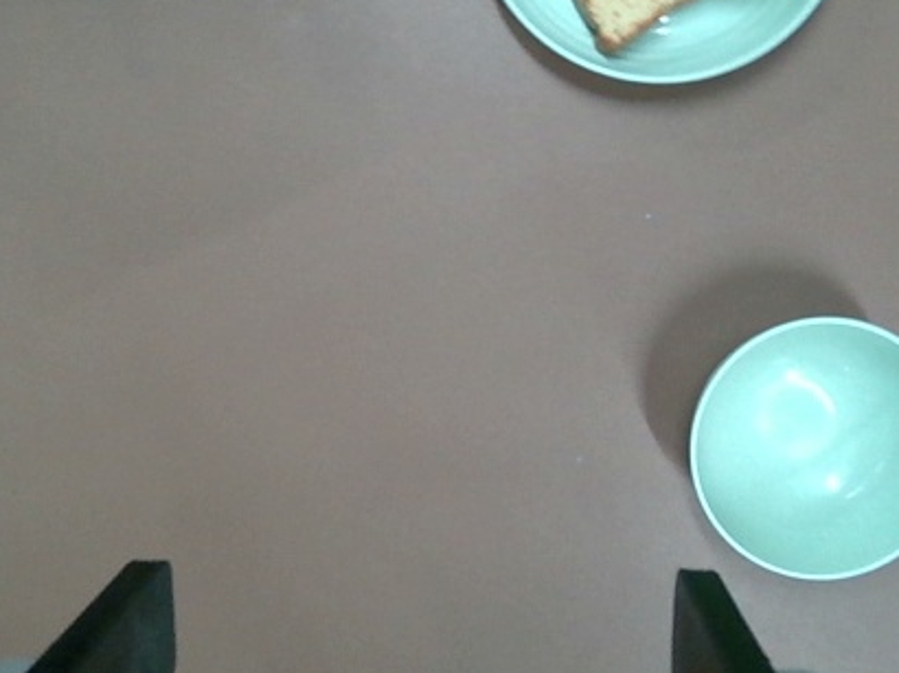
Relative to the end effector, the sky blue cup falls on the right.
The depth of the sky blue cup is 473 mm.
